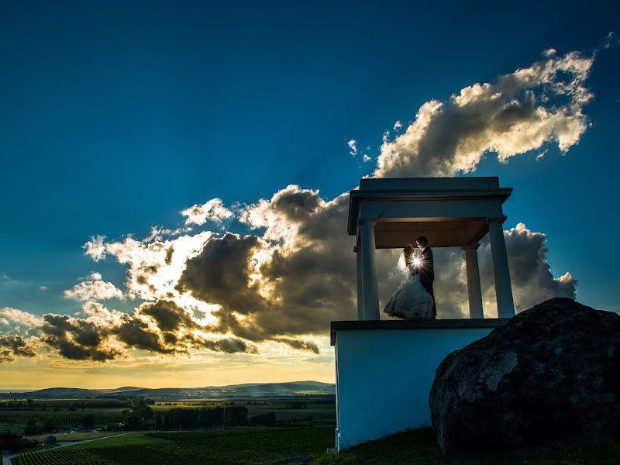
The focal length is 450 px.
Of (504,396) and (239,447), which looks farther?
(239,447)

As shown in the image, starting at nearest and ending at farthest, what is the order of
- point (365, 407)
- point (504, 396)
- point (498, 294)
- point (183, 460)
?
point (504, 396) < point (365, 407) < point (498, 294) < point (183, 460)

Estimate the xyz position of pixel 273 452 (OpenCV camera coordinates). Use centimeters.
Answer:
(-487, 2937, 5958)

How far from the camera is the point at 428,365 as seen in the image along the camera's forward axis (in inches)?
570

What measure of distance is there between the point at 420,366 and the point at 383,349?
4.29 ft

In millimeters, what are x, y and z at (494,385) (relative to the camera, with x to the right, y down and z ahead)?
(3645, 3016, 8771)

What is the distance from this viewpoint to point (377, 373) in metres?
14.4

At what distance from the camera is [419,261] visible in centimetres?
1649

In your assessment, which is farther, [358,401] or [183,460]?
[183,460]

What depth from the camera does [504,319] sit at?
50.5 feet

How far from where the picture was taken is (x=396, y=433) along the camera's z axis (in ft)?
45.1

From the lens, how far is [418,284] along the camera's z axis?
51.7ft

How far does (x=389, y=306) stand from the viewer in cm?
1594

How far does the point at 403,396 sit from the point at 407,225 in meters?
8.60

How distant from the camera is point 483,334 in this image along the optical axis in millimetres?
15071

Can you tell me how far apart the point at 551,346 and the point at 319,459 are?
24.1 ft

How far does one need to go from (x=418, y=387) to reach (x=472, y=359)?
16.2 feet

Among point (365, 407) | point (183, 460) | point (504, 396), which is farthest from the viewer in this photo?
point (183, 460)

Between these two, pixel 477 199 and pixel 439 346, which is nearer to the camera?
pixel 439 346

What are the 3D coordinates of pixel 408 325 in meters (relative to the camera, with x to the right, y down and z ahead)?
(3.24, 3.05, 14.70)

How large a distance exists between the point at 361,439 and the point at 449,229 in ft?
36.8

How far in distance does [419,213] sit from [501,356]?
9126mm

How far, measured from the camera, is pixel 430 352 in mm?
14604
